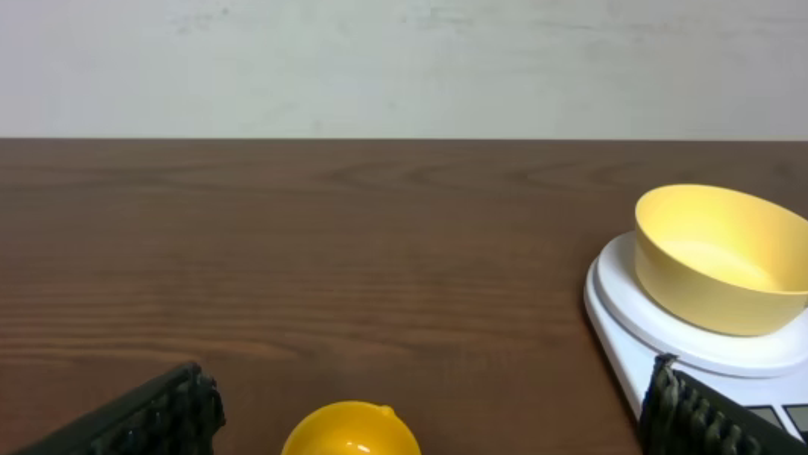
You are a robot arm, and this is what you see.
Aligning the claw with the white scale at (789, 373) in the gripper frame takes 0.208 m right and 0.132 m down.
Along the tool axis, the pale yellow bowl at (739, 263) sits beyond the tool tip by 0.224 m.
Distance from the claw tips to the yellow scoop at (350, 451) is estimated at 0.172 m.
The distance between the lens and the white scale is 0.285 m.
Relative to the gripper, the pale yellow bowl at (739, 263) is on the right.
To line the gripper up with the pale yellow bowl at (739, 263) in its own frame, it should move 0.212 m right and 0.102 m down.
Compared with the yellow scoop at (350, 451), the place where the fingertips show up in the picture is higher.
